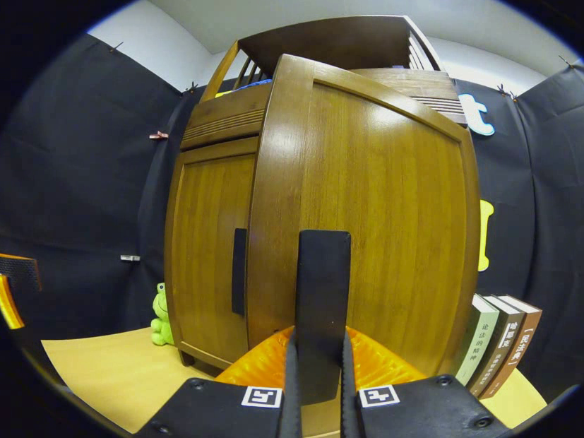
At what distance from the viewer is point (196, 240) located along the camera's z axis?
0.40 meters

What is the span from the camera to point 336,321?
104 millimetres

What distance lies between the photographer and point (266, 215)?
148mm

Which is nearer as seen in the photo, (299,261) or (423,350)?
(299,261)

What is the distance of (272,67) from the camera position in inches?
28.02

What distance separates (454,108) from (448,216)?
8.35 inches

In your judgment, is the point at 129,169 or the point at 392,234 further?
the point at 129,169

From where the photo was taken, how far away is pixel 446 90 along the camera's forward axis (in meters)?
0.25

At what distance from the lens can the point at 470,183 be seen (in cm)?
21.4

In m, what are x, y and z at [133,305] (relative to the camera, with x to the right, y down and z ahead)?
(-0.793, 0.459, 0.819)

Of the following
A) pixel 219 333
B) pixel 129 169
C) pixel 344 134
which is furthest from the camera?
pixel 129 169

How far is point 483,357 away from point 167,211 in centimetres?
74.3

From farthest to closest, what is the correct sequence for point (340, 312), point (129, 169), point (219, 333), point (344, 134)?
1. point (129, 169)
2. point (219, 333)
3. point (344, 134)
4. point (340, 312)

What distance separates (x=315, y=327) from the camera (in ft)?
0.34

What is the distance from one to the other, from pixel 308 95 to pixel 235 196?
0.25m

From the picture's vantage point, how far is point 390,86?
0.29 metres

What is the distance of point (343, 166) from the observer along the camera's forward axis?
166mm

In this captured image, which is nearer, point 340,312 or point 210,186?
point 340,312

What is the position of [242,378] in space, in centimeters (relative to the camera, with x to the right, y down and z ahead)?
(-2.4, 7.6, 7.1)

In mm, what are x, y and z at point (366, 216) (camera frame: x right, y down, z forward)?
(58, -2, 169)

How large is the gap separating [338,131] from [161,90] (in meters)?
1.32

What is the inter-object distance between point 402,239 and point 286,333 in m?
0.13

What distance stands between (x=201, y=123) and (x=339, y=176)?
0.42 m
